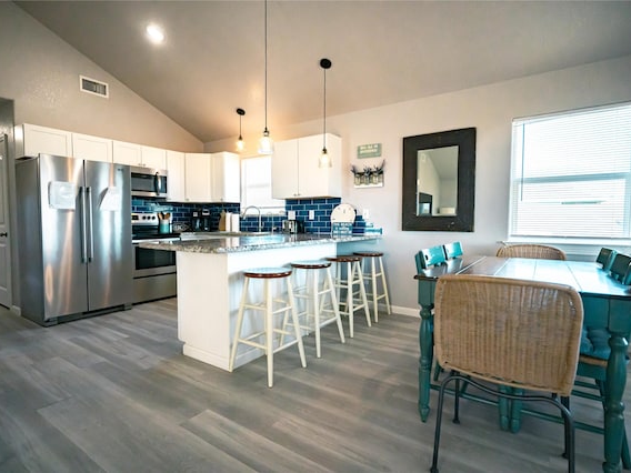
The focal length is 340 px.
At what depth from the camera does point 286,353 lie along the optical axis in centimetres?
296

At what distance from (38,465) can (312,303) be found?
7.58ft

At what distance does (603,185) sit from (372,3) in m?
2.63

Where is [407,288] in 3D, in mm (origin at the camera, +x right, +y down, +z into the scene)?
(1099, 621, 4163)

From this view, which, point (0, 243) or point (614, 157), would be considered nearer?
point (614, 157)

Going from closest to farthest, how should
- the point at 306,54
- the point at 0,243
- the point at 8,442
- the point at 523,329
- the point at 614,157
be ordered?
the point at 523,329 → the point at 8,442 → the point at 614,157 → the point at 306,54 → the point at 0,243

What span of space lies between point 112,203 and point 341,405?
361 cm

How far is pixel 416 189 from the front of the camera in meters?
4.06

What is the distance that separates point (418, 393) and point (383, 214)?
2.38 metres

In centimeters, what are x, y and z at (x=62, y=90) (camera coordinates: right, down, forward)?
(-322, -186, 433)

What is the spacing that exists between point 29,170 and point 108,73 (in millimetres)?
1905

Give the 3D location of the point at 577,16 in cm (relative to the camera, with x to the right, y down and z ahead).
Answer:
(203, -172, 272)

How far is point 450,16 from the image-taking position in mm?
2949

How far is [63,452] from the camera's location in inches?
65.9

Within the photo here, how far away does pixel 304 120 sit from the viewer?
15.8 ft

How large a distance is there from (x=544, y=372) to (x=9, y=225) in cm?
555

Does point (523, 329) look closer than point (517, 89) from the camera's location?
Yes

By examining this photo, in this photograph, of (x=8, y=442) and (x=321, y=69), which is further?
(x=321, y=69)

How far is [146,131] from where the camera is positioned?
5305 mm

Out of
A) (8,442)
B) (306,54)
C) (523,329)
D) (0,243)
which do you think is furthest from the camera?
(0,243)

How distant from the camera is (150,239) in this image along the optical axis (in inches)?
182

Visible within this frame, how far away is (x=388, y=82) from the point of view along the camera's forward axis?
3.84m

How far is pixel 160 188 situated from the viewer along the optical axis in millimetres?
4891
